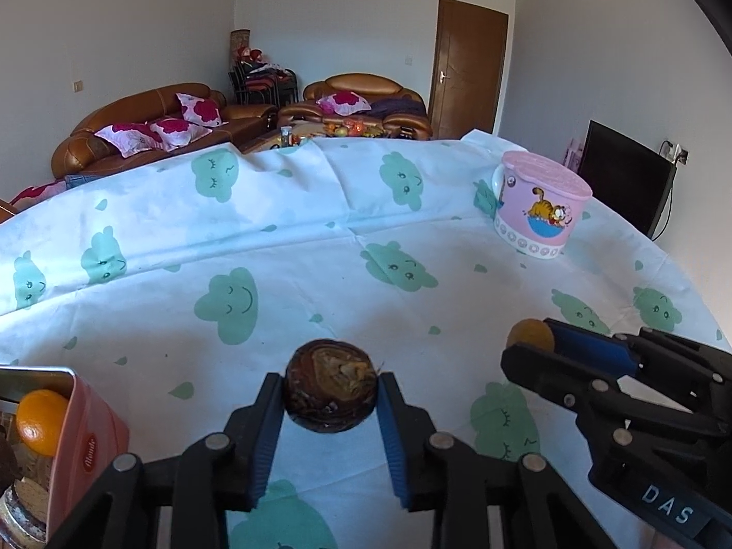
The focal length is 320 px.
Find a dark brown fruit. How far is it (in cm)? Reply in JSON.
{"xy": [331, 378], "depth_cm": 10.8}
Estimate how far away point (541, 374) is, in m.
0.104
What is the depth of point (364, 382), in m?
0.110
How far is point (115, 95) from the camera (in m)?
1.747
